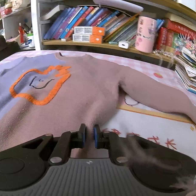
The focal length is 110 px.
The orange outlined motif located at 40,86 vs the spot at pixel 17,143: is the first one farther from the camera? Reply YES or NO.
YES
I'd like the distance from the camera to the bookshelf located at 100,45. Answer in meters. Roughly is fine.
around 0.48 m
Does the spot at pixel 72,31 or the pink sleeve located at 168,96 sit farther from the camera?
the spot at pixel 72,31
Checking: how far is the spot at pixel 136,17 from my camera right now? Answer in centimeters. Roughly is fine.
around 41 cm
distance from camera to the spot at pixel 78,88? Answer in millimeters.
around 228 mm
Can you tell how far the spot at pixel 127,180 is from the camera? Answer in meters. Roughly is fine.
around 0.04 m
